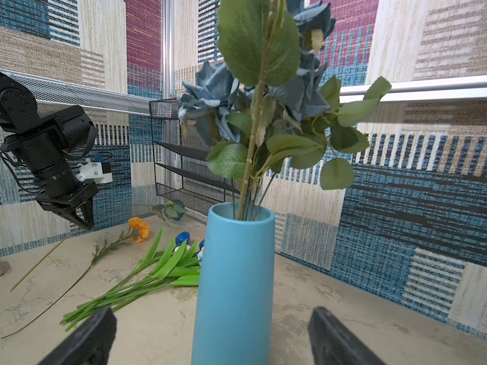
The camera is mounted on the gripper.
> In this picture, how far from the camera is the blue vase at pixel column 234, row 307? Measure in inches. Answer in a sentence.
The distance from the camera to the blue vase at pixel column 234, row 307 is 8.8 inches.
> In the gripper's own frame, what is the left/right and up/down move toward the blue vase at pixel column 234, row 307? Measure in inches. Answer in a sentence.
The sideways and vertical offset from the gripper's axis to the blue vase at pixel column 234, row 307 is 1.0 inches to the right and 4.2 inches down.
